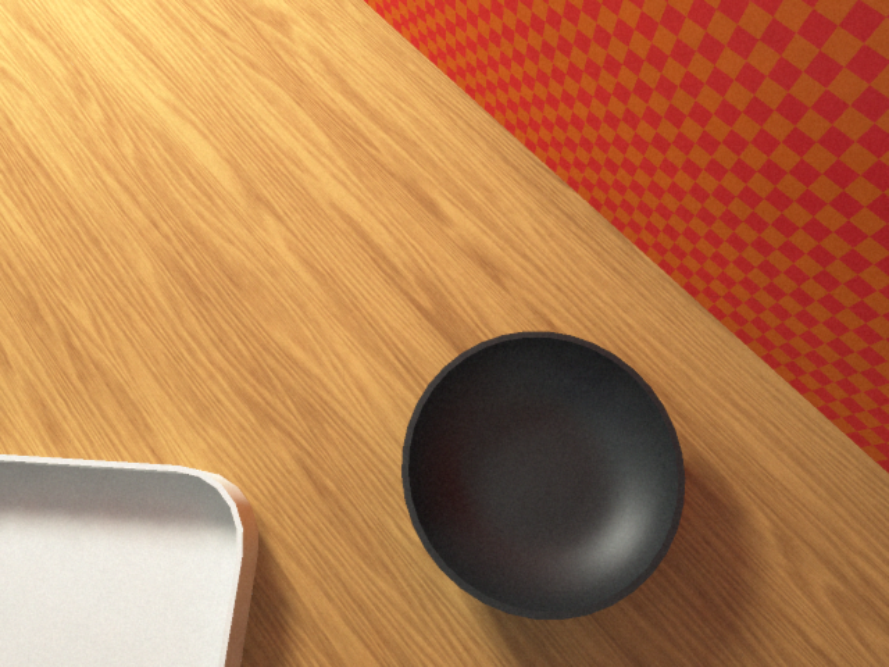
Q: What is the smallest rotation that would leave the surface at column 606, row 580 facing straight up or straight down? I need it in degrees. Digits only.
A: 54
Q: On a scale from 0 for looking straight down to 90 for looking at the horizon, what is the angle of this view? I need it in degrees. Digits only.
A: 19
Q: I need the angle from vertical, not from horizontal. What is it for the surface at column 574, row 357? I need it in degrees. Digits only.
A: 35
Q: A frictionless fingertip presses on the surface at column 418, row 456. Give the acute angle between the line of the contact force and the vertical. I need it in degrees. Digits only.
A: 57
